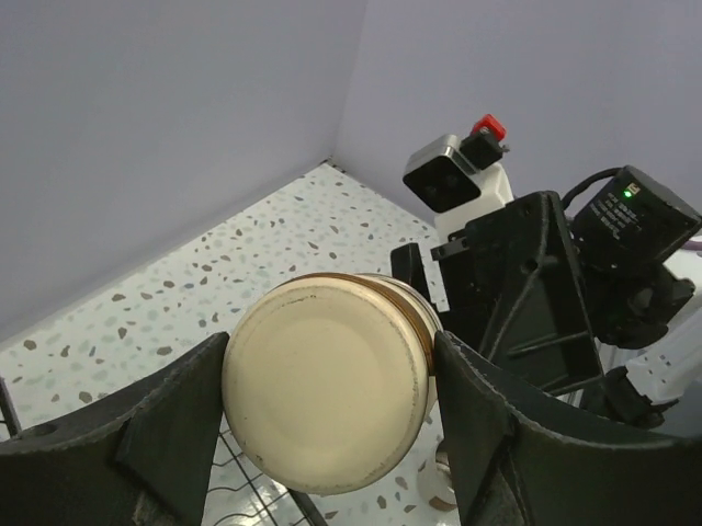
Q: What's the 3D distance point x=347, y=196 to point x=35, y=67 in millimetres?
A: They're about 643 millimetres apart.
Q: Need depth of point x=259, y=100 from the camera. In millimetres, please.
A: Roughly 759 millimetres from the viewpoint.
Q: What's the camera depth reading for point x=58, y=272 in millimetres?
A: It's 606 millimetres away.
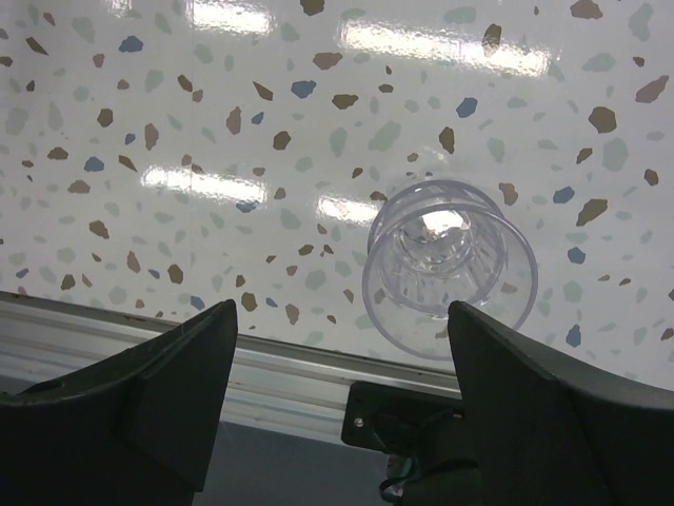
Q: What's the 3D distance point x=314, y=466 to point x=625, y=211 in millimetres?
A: They're about 368 millimetres apart.
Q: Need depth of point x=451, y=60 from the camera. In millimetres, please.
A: Roughly 291 millimetres from the viewpoint.
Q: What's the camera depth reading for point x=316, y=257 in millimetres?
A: It's 353 millimetres away.
